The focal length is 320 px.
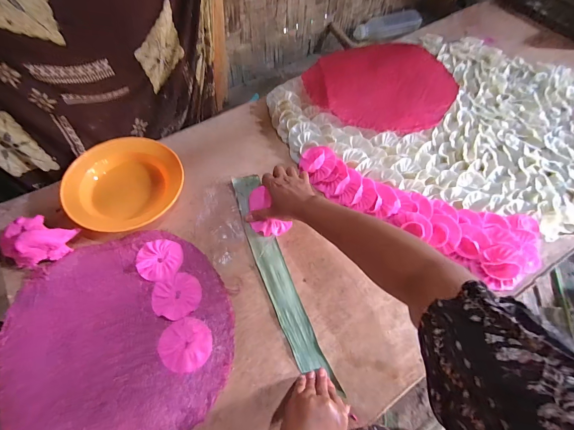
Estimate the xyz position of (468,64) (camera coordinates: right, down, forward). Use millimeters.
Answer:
(456, -383, 872)

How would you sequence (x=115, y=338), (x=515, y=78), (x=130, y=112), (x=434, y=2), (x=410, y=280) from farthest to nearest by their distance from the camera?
(x=434, y=2) > (x=515, y=78) > (x=130, y=112) > (x=115, y=338) > (x=410, y=280)

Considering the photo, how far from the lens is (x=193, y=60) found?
24.32 inches

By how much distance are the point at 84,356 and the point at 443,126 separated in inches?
31.54

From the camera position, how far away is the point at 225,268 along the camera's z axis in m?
0.545

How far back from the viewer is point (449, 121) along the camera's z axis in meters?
0.749

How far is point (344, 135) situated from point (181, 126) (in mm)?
362

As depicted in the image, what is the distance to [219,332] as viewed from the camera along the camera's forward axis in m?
0.496

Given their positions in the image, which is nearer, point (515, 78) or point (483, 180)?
point (483, 180)

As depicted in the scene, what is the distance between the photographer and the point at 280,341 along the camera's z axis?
49.6 centimetres

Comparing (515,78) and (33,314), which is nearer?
(33,314)

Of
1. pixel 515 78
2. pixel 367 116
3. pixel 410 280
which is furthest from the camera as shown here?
pixel 515 78

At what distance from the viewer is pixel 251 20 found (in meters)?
0.818

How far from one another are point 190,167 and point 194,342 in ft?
1.171

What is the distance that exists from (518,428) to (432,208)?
0.473m

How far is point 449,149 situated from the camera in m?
0.713

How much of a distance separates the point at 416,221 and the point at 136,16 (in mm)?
593

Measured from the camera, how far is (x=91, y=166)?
1.919 feet

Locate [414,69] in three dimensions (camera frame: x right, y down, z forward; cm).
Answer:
(30.4, -35.3, 81.6)

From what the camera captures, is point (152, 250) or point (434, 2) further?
point (434, 2)

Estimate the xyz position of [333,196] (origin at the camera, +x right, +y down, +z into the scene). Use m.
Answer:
(0.090, -0.036, 0.658)

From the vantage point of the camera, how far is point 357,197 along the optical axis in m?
0.631

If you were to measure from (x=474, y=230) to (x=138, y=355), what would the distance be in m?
0.596
